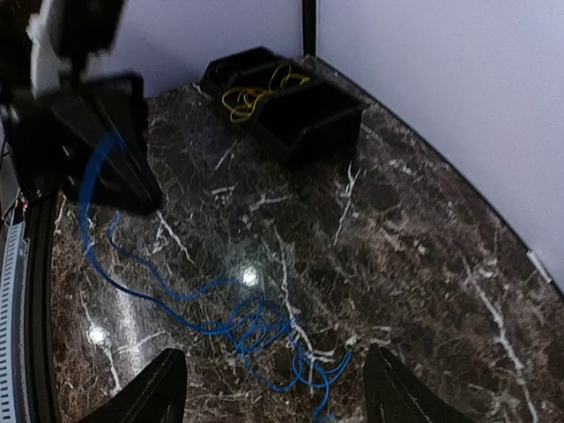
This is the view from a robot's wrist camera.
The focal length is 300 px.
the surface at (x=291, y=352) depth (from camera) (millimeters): 326
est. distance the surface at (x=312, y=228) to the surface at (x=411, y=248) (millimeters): 149
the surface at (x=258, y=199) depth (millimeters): 481
